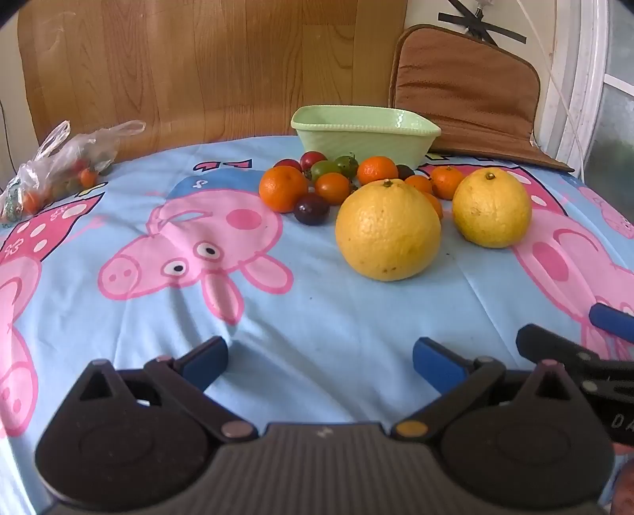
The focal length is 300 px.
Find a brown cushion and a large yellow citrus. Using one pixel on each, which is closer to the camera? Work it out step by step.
Brown cushion: at (476, 90), depth: about 44.5 cm
Large yellow citrus: at (386, 227), depth: about 15.6 cm
Depths: 15.6 < 44.5
Closer: large yellow citrus
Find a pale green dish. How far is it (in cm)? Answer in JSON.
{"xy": [335, 131], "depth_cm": 28.1}
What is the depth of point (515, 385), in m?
0.074
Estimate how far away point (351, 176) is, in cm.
28.8
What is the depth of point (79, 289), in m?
0.174
